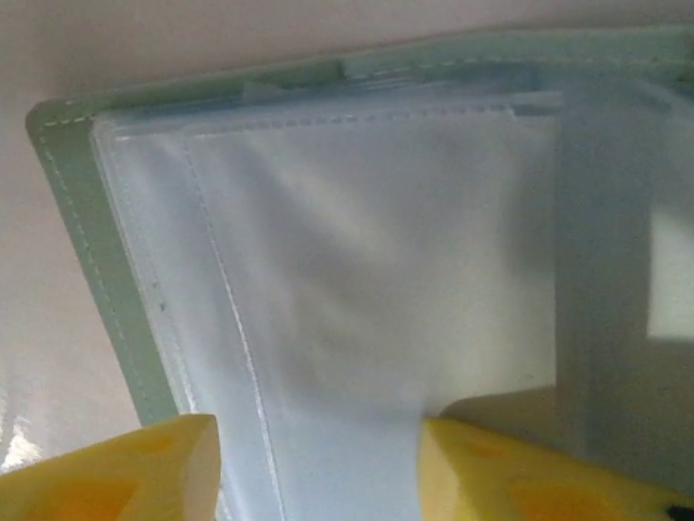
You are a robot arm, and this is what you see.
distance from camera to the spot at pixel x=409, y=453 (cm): 10.4
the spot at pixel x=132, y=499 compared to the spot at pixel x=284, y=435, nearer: spot at pixel x=132, y=499
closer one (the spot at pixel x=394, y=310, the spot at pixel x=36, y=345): spot at pixel x=394, y=310
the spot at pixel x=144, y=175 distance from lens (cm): 9.8
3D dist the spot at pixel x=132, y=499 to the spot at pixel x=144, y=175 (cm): 5.4
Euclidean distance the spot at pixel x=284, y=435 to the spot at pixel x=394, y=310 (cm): 4.0
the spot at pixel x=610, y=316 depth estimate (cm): 7.8
